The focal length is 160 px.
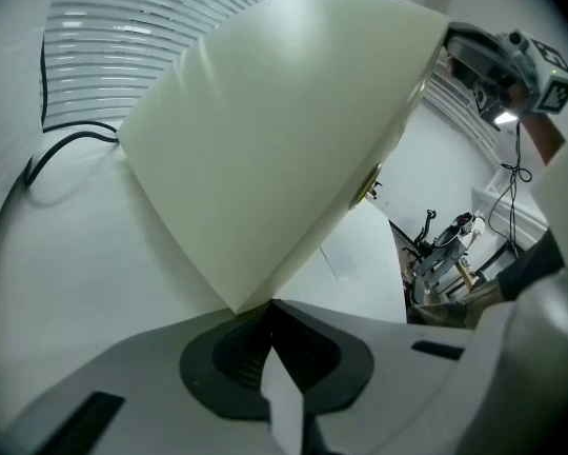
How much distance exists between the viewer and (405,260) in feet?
9.493

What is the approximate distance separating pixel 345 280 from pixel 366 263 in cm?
7.6

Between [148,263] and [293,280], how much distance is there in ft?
0.397

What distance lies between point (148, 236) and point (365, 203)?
1.882 ft

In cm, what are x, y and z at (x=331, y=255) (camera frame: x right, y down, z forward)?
(6.2, 3.6, 20.2)

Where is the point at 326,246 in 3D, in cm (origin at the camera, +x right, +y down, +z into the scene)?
(5.7, 2.6, 21.1)

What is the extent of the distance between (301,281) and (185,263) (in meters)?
0.103

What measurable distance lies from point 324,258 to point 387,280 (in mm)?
136

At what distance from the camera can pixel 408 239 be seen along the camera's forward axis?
355.3 cm

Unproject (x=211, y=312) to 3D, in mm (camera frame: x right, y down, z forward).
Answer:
(-47, 58, 94)

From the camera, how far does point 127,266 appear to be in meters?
0.078

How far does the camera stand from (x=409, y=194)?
3.273 m

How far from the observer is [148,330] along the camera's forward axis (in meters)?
0.063

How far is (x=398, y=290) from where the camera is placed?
22.9 centimetres

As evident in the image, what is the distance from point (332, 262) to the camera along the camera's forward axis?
19.3 cm

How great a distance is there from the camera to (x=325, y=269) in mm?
177

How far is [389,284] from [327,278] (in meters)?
0.138

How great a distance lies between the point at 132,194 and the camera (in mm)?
115
